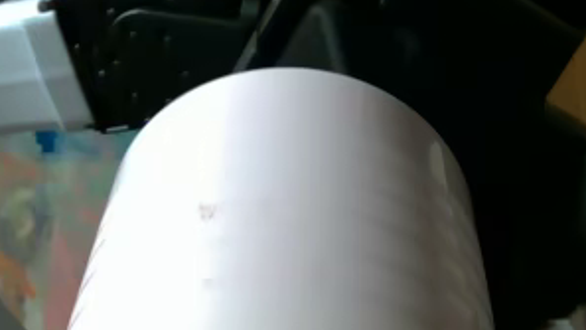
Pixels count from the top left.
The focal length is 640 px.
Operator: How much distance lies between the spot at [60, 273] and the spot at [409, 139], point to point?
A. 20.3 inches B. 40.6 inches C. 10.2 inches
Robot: B
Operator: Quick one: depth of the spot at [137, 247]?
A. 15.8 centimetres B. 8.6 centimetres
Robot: B
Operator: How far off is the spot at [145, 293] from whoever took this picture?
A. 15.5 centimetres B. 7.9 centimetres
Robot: B
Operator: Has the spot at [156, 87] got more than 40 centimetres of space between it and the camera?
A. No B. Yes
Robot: A
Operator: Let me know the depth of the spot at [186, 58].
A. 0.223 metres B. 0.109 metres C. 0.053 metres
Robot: A
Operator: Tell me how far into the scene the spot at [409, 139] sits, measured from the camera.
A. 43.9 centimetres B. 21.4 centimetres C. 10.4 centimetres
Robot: C
